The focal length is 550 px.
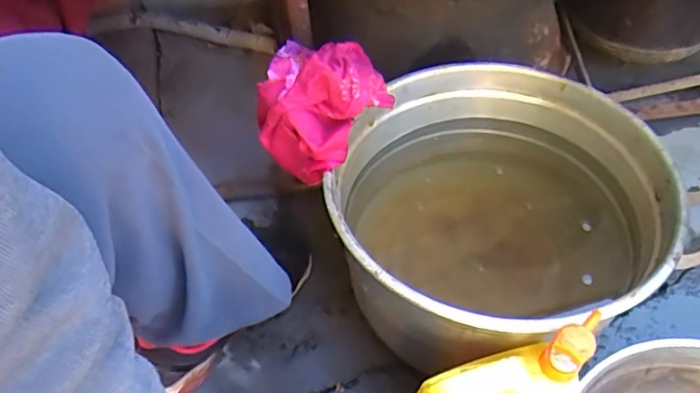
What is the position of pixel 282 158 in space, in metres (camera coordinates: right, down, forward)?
(-0.076, -0.043, 0.631)

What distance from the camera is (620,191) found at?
2.305 feet

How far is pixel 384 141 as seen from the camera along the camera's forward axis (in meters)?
0.733

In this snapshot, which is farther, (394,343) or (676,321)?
(676,321)

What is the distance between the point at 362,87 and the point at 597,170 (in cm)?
36.1

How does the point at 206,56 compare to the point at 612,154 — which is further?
the point at 206,56

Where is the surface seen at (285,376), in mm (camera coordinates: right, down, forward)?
(-80, 225, 684)

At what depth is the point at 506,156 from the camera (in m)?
0.807

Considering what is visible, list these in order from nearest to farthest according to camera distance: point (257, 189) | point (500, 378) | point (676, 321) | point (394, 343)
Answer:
point (500, 378), point (394, 343), point (676, 321), point (257, 189)

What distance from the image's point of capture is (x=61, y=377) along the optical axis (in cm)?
25.1

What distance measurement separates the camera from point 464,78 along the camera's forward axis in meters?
0.729

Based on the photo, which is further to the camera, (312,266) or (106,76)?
(312,266)

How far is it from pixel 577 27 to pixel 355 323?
2.207ft

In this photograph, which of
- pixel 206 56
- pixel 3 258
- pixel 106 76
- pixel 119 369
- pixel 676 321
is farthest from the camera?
pixel 206 56

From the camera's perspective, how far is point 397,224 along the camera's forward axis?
0.760 m

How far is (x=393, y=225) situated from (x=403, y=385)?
0.212 metres

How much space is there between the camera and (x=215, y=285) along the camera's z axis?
0.497 m

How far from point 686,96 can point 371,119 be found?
65.5 cm

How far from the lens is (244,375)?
68.5cm

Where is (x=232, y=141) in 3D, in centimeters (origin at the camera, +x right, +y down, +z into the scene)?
(-19.8, -9.2, 92.8)

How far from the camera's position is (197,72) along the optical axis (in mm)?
1040

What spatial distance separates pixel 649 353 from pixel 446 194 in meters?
0.316

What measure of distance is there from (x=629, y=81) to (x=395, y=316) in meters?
0.723
